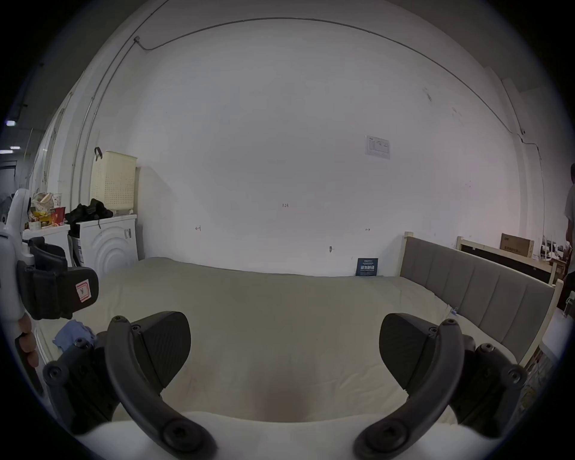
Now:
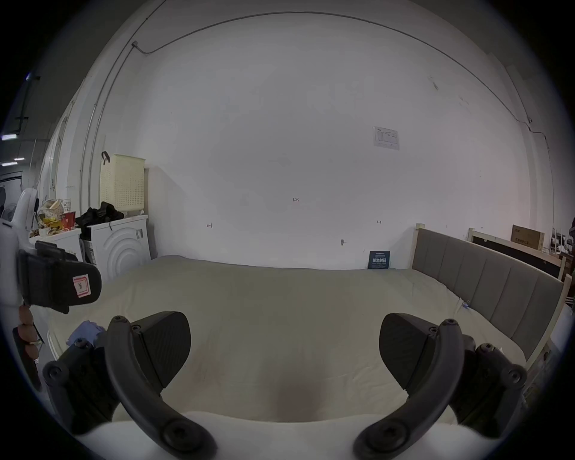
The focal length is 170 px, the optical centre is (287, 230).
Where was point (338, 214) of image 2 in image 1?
[328, 221]
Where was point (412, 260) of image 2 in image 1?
[400, 268]
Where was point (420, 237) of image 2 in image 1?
[408, 245]
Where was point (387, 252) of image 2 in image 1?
[375, 260]
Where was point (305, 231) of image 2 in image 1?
[294, 237]
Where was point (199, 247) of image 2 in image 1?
[187, 250]
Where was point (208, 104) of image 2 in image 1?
[203, 106]
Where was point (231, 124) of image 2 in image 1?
[224, 126]
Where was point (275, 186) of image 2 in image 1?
[266, 191]
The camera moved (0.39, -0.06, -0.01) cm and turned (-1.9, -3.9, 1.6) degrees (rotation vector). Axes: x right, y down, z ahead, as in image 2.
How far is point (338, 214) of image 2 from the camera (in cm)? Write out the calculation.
Match in image 1: (328, 221)
Lens distortion: small
Without the rotation = (328, 221) rotated by (1.9, 3.9, -1.6) degrees = (340, 214)
Shift in x = 340 - 338 = 2 px, too small to triangulate
Depth: about 113.9 cm
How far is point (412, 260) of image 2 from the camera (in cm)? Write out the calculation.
Match in image 1: (400, 268)
Lens distortion: too large to triangulate
Depth: about 107.3 cm
